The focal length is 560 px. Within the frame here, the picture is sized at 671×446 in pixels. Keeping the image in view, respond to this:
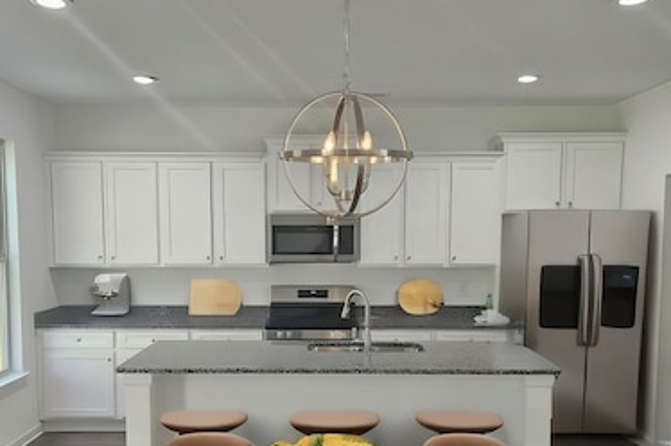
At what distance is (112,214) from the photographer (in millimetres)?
4445

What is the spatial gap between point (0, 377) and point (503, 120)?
4.31 m

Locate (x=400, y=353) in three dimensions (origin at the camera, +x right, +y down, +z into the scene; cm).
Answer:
(33, 67, 285)

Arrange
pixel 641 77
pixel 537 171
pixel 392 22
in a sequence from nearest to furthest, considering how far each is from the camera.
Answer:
pixel 392 22
pixel 641 77
pixel 537 171

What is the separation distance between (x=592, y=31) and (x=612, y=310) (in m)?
2.13

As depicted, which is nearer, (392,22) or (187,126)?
(392,22)

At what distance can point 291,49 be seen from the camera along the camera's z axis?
3158 millimetres

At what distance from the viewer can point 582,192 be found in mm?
4543

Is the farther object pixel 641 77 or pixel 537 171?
pixel 537 171

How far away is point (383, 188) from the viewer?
176 inches

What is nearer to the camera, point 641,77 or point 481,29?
point 481,29

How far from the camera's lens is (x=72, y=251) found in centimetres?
441

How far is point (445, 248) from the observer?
456 centimetres

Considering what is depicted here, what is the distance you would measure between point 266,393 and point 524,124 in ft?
10.7

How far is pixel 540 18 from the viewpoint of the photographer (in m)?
2.74

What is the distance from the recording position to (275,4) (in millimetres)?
2527

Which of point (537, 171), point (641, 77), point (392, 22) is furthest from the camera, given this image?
point (537, 171)

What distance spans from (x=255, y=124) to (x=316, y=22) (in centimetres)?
213

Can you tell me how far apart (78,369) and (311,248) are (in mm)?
2002

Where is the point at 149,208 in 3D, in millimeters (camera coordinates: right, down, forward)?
(-1486, -109, 4465)

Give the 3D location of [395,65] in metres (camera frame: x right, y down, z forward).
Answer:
(0.36, -0.94, 3.48)

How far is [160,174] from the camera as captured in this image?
4.47 m

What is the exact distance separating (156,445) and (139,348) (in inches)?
63.1
